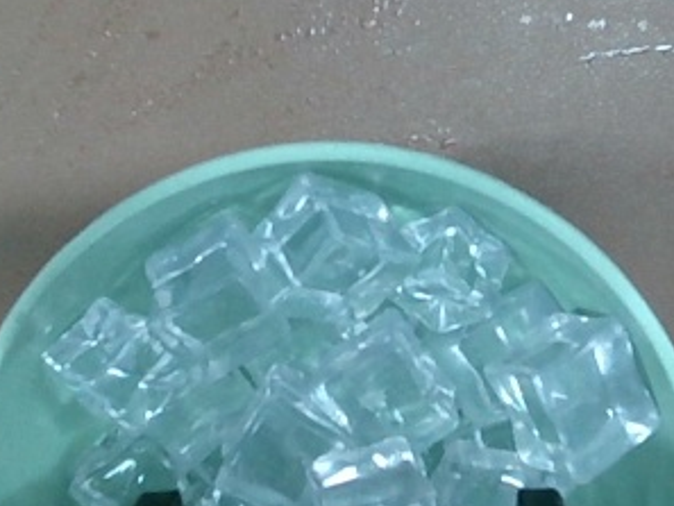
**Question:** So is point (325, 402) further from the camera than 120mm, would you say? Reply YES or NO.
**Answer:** YES

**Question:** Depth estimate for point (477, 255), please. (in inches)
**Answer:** 6.4

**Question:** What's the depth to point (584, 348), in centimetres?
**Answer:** 15.7

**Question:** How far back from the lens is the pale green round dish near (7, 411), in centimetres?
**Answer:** 16.4

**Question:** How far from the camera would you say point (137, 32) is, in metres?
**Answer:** 0.202

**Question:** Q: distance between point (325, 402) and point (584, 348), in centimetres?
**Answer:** 5.0

